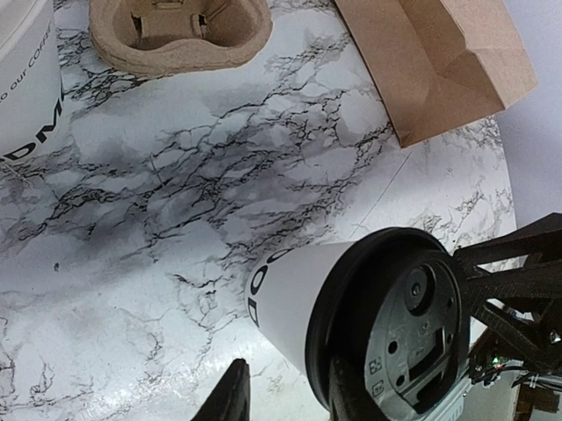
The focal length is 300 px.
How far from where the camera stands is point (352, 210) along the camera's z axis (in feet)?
0.803

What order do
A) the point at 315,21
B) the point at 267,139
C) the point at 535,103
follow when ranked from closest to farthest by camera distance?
the point at 267,139
the point at 315,21
the point at 535,103

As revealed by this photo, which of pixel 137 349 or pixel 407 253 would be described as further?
pixel 137 349

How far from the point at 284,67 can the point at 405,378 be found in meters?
0.225

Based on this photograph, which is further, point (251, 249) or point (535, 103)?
point (535, 103)

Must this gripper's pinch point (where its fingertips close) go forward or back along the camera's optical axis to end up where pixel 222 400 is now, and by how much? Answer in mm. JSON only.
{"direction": "back", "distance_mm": 26}

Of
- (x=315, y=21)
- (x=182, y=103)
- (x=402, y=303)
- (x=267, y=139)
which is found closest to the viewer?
(x=402, y=303)

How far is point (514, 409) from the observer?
20.96 inches

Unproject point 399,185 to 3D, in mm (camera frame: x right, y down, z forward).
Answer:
(111, -30, 277)

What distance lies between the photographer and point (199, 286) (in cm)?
17.9

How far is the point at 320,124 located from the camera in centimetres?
23.4

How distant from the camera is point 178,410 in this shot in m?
0.164

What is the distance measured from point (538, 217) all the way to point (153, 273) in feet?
2.172

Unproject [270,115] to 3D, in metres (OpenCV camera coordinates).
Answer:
(-0.012, -0.075, 0.212)

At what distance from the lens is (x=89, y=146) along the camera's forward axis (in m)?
0.149

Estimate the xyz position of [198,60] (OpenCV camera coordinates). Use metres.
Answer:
(-0.045, -0.080, 0.133)

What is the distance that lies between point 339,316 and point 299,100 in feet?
0.585

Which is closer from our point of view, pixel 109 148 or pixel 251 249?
pixel 109 148

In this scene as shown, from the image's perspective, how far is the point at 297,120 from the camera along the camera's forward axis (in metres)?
0.223

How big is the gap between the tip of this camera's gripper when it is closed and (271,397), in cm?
13.6

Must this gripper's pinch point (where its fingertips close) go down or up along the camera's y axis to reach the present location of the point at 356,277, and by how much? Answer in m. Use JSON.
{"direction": "up", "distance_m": 0.030}

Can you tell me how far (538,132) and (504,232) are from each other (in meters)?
0.229

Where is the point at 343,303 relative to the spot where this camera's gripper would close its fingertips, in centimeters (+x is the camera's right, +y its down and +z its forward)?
(2.0, -2.2, 1.1)

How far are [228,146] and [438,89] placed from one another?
198mm

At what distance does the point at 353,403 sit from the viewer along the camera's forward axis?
2.52 inches

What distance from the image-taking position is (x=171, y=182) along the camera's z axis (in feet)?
0.573

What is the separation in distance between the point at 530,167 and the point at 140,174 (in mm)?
659
